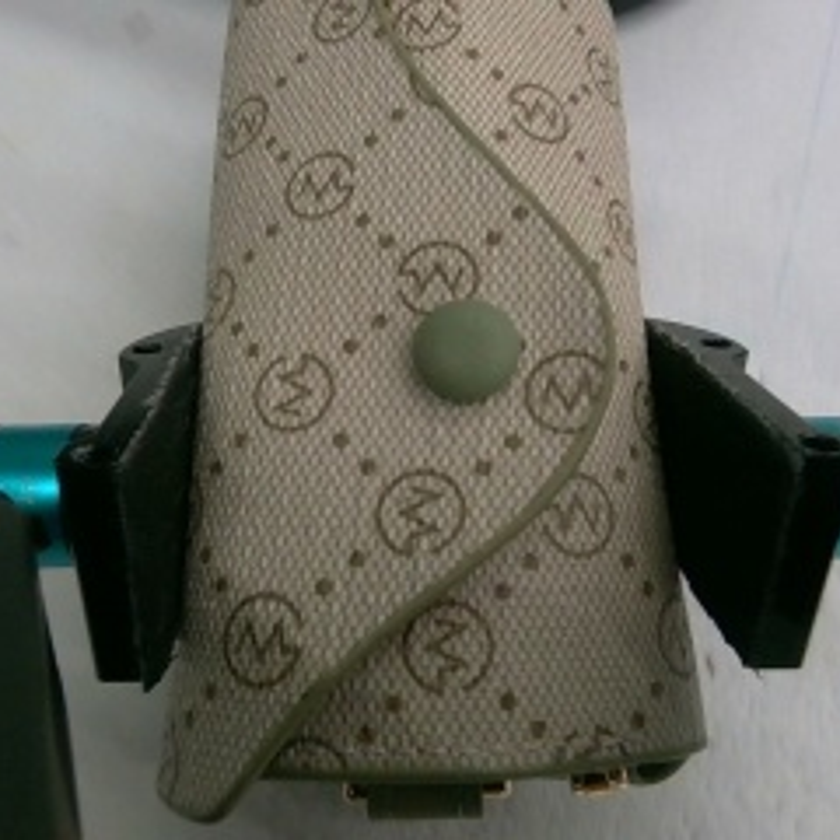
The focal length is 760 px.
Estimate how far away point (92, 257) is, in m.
0.13
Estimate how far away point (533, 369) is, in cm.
8.0
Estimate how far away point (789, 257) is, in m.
0.14
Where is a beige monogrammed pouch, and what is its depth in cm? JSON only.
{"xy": [432, 638], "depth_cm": 7.4}
